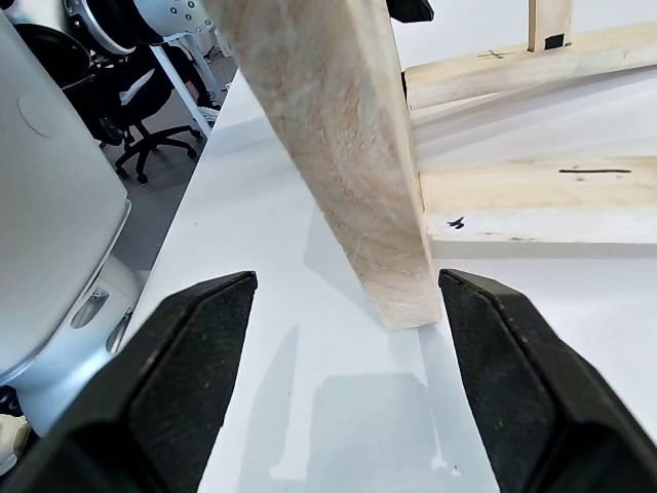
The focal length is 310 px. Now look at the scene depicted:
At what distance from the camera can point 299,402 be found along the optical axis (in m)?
0.132

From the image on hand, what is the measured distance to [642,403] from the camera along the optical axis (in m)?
0.099

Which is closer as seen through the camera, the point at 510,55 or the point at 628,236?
the point at 628,236

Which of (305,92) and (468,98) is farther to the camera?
(468,98)

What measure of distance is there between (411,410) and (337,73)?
0.368ft

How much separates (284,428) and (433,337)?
0.235 ft

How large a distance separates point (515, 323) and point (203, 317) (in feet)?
0.220

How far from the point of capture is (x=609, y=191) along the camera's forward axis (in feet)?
0.374

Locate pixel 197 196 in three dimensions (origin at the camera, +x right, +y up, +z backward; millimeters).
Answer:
(-128, 57, -277)

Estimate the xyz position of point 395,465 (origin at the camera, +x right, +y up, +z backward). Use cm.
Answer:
(1.8, -7.1, -10.8)

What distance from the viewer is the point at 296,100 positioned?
7.2 cm

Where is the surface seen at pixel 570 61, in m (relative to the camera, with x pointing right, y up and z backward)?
(0.156, 0.137, -0.212)

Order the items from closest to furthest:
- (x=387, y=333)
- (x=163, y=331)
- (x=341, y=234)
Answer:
(x=163, y=331), (x=341, y=234), (x=387, y=333)

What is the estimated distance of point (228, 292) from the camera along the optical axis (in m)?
0.084

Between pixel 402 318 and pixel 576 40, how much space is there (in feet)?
0.808

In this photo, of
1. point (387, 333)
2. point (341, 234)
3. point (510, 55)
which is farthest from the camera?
point (510, 55)

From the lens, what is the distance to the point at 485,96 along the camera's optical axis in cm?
25.2

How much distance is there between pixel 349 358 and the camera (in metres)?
0.138

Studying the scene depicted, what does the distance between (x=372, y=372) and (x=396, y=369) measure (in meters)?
0.010

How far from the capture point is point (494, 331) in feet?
0.224

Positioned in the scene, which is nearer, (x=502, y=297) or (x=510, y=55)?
(x=502, y=297)

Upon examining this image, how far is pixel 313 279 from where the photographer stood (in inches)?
6.83

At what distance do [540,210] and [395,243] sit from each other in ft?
0.198
